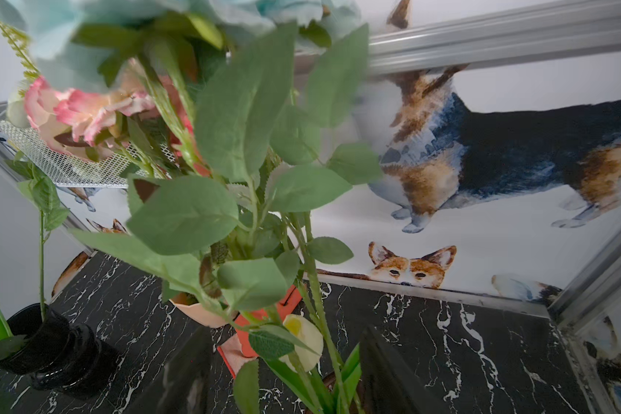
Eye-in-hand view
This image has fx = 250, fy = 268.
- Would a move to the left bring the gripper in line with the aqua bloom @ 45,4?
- yes
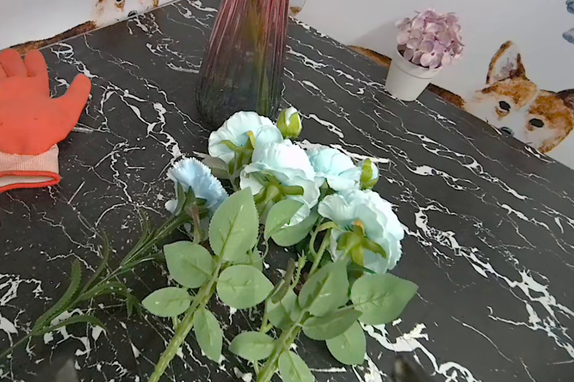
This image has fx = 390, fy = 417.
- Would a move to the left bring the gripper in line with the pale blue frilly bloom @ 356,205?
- no
